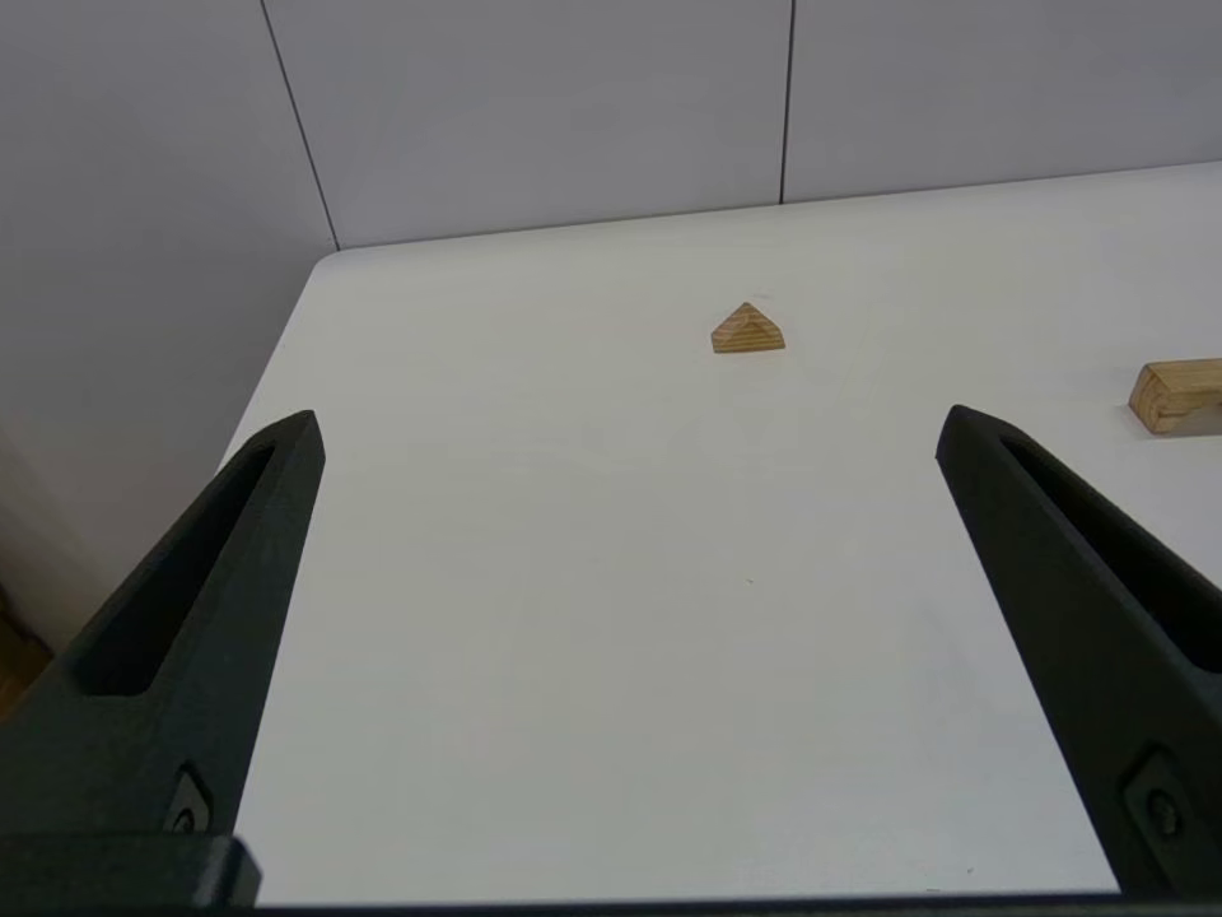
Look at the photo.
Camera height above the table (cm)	31.7
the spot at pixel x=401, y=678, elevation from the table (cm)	0.0
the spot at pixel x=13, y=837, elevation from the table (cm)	26.1
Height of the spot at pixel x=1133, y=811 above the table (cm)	23.4
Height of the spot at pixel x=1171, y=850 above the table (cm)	23.7
